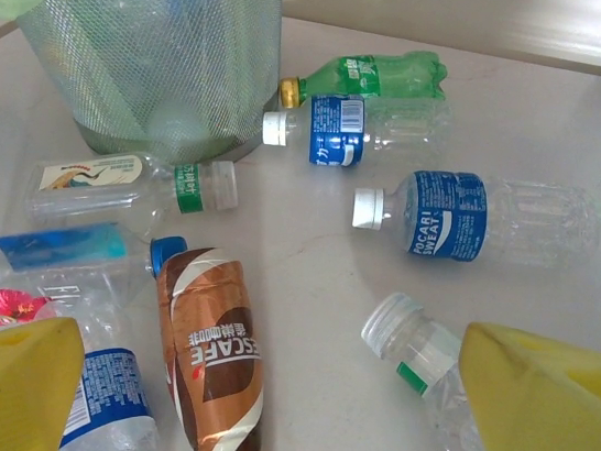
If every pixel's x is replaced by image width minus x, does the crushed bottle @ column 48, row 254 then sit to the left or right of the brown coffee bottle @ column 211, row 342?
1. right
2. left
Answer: 1
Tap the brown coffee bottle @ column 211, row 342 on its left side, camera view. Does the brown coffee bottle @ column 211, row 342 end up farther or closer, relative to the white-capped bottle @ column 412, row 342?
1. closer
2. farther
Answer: 1
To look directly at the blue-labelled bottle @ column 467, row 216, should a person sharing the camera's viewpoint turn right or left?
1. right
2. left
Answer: 1
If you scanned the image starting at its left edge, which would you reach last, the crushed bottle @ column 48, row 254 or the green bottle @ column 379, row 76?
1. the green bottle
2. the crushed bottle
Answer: 1
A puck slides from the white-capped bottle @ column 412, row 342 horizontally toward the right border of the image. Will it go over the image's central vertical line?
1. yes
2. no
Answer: 2
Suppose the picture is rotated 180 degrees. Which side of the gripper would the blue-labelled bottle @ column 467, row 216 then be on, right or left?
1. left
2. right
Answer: 1
